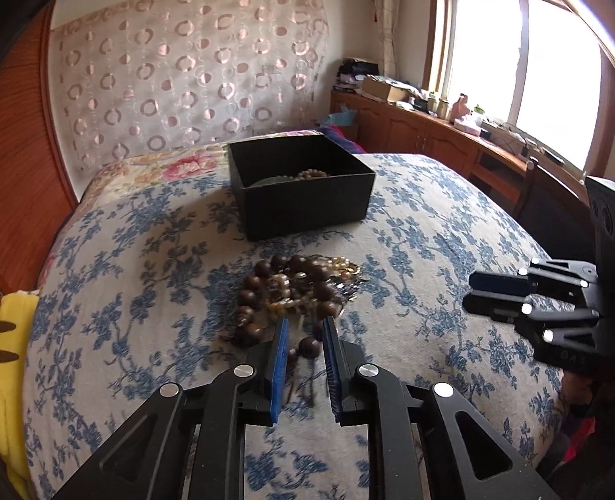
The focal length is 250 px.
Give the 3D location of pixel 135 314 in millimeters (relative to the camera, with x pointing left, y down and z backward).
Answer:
(140, 50, -158)

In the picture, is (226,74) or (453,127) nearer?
(453,127)

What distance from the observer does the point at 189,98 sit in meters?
1.522

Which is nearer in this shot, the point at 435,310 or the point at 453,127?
the point at 435,310

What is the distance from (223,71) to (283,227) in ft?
6.603

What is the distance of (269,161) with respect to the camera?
0.298m

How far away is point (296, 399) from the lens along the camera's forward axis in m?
0.127

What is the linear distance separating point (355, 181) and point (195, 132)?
6.677 feet

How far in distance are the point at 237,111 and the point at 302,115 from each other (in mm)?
600

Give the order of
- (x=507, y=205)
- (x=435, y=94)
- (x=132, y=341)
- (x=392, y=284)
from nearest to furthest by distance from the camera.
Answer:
(x=132, y=341)
(x=392, y=284)
(x=507, y=205)
(x=435, y=94)

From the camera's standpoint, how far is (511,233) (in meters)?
0.282

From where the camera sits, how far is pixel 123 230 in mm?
234

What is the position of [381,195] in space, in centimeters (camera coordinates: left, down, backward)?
(-9.7, -7.2, -30.7)

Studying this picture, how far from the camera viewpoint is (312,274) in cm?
17.2

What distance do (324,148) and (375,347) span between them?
253 millimetres

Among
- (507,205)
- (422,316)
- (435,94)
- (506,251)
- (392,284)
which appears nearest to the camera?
(422,316)

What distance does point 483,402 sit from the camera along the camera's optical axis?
0.117 metres

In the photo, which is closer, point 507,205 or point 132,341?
point 132,341

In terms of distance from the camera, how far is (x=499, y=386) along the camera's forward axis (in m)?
0.125

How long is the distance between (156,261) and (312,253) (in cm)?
14.9

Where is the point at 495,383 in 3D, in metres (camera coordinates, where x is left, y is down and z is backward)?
(-0.149, 0.101, -0.127)

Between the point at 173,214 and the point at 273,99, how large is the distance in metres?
2.025

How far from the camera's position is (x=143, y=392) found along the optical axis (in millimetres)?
115
